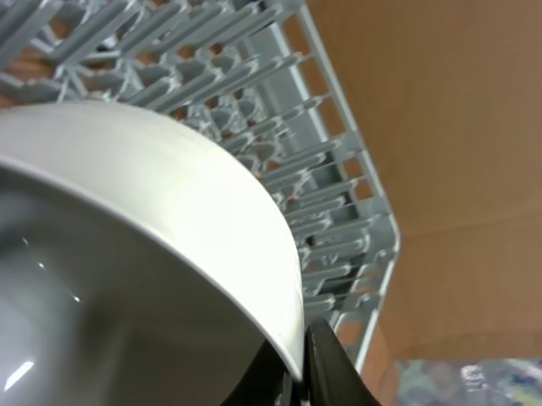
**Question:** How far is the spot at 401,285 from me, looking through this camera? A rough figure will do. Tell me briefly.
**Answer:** About 55 centimeters.

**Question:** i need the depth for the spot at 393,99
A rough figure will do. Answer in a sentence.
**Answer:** It's 48 centimeters away.

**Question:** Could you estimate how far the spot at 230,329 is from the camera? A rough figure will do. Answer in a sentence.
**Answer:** I'd estimate 13 centimeters.

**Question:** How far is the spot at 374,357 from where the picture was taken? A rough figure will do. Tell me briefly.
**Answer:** 57 centimeters, roughly.

